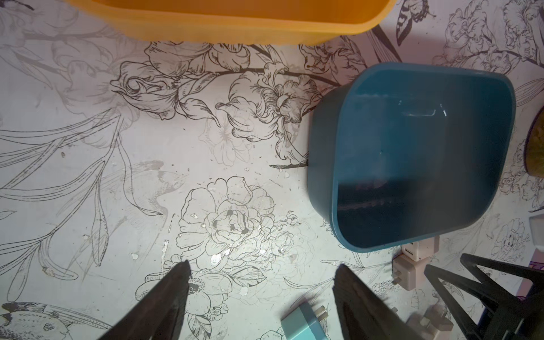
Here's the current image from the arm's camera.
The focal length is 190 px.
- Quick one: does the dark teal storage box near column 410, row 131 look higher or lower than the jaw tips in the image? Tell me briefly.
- The dark teal storage box near column 410, row 131 is higher in the image.
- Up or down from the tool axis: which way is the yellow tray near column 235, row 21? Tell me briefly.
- You'd move up.
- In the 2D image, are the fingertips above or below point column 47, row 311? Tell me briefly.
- In the 2D image, the fingertips are above point column 47, row 311.
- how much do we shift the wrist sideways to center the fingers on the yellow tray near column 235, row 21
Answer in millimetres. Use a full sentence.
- Seen from the wrist camera, the yellow tray near column 235, row 21 is offset from the fingertips by 18 millimetres to the left.
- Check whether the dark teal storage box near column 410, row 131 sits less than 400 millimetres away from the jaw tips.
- Yep
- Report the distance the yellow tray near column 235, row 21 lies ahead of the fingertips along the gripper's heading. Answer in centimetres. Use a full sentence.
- Only counting the approach direction, the yellow tray near column 235, row 21 is forward of the fingertip plane by 8.3 centimetres.
